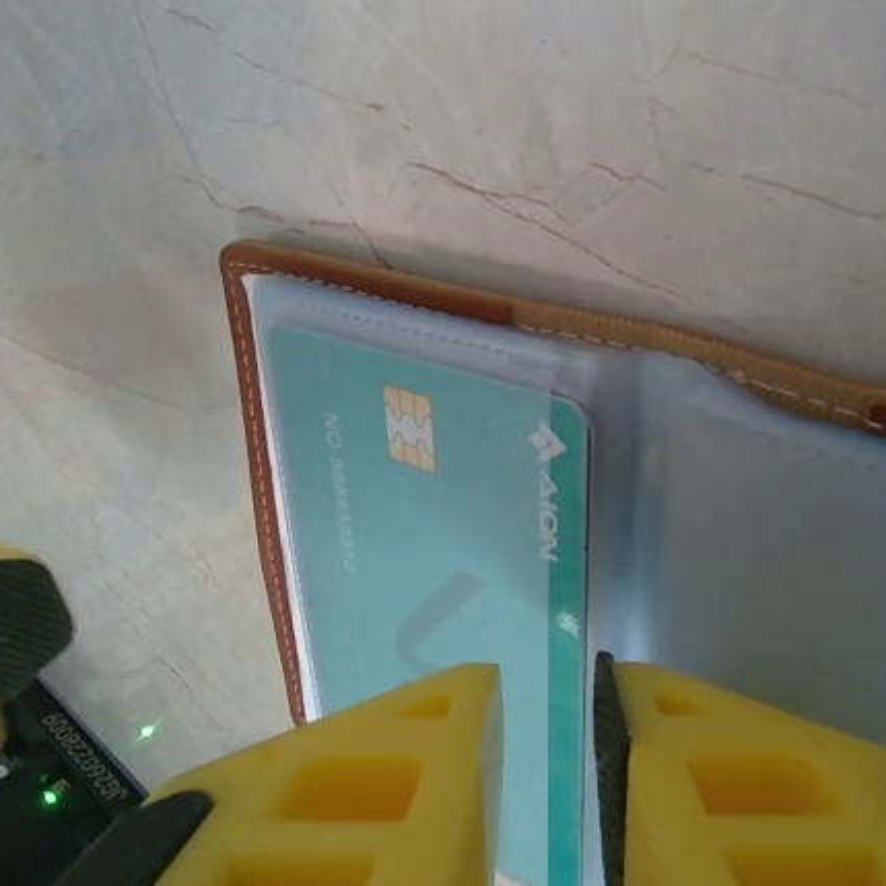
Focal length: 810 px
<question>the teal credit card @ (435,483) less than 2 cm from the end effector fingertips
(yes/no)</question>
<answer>no</answer>
